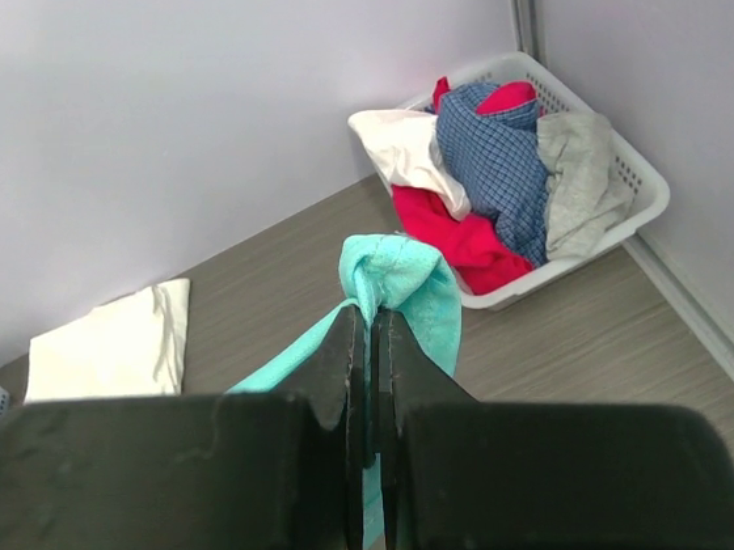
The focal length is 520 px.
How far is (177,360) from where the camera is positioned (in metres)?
0.77

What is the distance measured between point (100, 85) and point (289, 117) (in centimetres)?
23.0

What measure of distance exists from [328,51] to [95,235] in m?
0.43

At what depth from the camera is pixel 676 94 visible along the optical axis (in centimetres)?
46.5

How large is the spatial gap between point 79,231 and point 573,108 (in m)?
0.70

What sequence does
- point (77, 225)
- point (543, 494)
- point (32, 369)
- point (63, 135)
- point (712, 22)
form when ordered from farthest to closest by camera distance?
point (32, 369), point (77, 225), point (63, 135), point (712, 22), point (543, 494)

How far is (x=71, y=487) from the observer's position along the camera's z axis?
0.03m

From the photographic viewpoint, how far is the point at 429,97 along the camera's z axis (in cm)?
73.4

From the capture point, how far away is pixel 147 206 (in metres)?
0.75

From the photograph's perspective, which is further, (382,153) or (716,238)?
(382,153)

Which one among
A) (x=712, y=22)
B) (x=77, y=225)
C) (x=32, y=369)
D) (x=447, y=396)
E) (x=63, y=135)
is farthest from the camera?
(x=32, y=369)

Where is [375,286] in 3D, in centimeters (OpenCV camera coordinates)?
(0.2, 0.3, 14.0)

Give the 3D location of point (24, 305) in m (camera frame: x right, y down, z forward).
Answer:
(-0.541, 0.048, 0.825)

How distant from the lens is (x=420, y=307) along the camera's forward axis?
14.8cm

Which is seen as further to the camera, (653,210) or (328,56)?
(328,56)

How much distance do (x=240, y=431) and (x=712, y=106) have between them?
52.3 cm

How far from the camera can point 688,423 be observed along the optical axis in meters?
0.03

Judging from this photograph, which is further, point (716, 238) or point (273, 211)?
point (273, 211)

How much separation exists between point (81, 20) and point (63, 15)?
17 mm

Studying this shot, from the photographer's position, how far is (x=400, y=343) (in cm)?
11.0

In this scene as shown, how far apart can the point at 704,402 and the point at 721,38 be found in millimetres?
349

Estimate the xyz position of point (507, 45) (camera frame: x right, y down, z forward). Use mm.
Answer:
(202, -329, 715)

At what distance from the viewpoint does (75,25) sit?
1.789 ft
